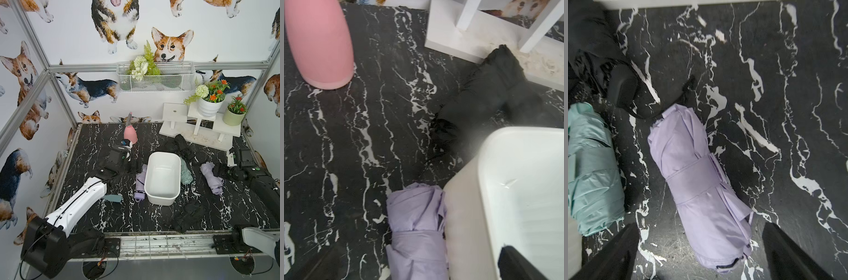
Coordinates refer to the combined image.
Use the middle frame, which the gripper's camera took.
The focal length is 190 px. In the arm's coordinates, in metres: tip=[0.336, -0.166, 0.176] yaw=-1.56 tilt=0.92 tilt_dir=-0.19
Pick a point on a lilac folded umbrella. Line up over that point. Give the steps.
Lilac folded umbrella: pixel (419, 247)
Spot straight below the gripper: (393, 247)
Gap right in the image ≈ 0.025 m
Gap up in the image ≈ 0.001 m
Image right, in the arm's axes = (cos(yaw), sin(yaw)) = (cos(-1.56), sin(-1.56)) = (0.011, -1.000)
Image up, in the arm's axes = (-sin(yaw), cos(yaw)) = (1.000, 0.011)
Move = gap right × image right + gap up × image up = 0.025 × (0.011, -1.000) + 0.001 × (1.000, 0.011) = (0.001, -0.025) m
New position = tip + move = (0.336, -0.166) + (0.001, -0.025) = (0.337, -0.191) m
Distance to move = √(0.001² + (-0.025)²) = 0.025 m
Lined up before moving (within 0.02 m)? 0.025 ≥ 0.02, so no
